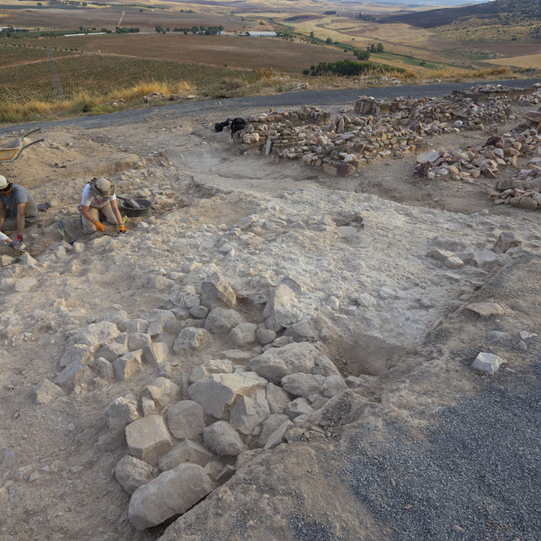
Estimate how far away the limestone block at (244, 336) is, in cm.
346.7
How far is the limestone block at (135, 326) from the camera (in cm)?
358.0
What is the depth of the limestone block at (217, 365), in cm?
309.4
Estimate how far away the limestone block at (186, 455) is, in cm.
243.9
